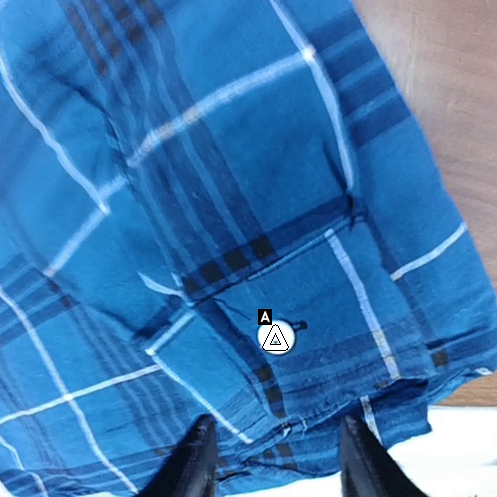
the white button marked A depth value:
129 mm.
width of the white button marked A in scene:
14 mm.
